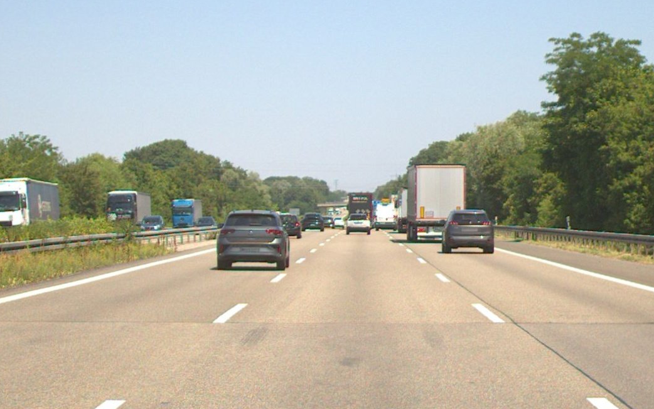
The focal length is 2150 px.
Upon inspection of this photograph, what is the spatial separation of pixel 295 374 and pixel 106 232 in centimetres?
4600

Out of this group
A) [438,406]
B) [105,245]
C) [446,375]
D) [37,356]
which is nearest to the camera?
[438,406]

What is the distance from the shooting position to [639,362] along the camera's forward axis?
66.3ft

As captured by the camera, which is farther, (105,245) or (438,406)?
(105,245)

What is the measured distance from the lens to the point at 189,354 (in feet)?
69.2

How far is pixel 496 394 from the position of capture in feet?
55.6

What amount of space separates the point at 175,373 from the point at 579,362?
12.8 feet

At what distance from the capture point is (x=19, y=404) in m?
16.0

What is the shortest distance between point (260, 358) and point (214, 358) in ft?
1.44

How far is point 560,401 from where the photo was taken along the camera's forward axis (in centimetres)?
1629

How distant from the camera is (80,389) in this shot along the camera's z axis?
684 inches

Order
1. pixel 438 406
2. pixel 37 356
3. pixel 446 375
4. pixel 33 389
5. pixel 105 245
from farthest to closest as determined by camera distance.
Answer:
1. pixel 105 245
2. pixel 37 356
3. pixel 446 375
4. pixel 33 389
5. pixel 438 406

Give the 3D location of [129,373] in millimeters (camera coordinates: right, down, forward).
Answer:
(-1752, 1492, 19152)

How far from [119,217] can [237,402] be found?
52352mm

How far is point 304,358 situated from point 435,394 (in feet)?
13.6

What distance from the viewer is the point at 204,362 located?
20.2 metres

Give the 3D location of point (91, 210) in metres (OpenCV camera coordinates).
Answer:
(-6.85, 0.19, 62.89)

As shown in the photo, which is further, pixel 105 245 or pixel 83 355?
pixel 105 245

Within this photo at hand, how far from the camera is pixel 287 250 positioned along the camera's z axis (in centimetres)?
5329

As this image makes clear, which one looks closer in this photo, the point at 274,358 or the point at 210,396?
the point at 210,396

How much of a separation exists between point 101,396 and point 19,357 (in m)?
4.41

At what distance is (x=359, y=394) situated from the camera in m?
16.9

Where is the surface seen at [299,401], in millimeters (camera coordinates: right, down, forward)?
(-209, 1483, 16291)
